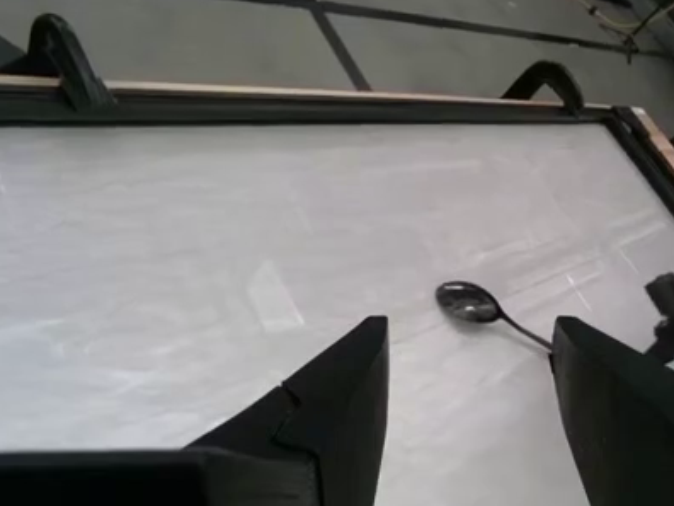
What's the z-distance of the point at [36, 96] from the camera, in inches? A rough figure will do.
15 in or so.
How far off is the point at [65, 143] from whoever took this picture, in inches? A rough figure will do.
About 15 in.
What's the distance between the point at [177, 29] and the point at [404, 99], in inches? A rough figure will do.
They're about 58 in apart.
